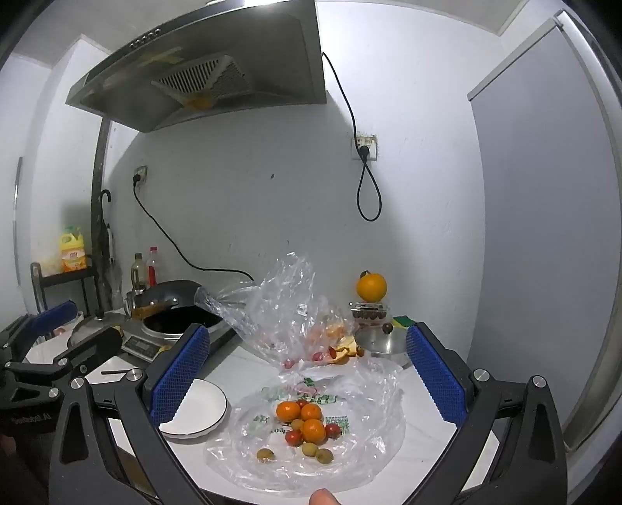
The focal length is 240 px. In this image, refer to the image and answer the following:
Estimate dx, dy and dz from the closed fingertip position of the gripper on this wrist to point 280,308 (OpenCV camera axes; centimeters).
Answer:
(-6.6, 9.7, 44.5)

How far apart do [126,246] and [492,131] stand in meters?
1.535

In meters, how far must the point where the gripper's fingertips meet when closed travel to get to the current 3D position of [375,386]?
0.371

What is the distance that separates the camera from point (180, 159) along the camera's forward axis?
875 millimetres

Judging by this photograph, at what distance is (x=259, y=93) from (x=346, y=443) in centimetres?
109.2

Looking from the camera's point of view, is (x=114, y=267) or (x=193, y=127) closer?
(x=193, y=127)

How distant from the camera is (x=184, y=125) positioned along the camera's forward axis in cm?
85.9

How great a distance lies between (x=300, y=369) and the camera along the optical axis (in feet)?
1.536

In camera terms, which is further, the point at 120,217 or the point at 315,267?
the point at 120,217

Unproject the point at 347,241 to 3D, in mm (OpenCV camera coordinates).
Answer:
(141, -45, 830)

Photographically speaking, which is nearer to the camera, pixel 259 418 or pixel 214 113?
pixel 259 418

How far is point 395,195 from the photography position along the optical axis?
795mm

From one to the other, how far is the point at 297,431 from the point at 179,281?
603 mm

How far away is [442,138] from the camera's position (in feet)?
2.444

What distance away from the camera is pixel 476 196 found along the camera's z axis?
750 millimetres

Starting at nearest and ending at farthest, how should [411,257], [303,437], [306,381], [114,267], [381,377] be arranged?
[303,437] < [381,377] < [306,381] < [411,257] < [114,267]

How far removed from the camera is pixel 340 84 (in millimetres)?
769

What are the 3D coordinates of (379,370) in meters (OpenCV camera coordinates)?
(0.143, 0.231, 0.419)

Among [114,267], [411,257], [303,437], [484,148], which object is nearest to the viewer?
[303,437]

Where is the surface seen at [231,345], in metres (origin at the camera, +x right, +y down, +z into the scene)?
(-0.232, 0.281, 0.674)

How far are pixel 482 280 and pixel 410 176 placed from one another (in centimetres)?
44.2

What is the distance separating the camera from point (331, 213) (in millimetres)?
828

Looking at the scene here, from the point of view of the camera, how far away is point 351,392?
42.8 centimetres

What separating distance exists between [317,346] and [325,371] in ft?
0.379

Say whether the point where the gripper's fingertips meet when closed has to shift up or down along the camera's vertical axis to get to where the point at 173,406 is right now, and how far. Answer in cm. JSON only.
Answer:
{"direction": "down", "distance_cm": 2.2}

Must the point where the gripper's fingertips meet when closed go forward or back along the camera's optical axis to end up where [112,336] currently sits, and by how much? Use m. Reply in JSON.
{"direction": "back", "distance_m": 0.025}

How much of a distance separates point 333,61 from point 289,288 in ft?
3.009
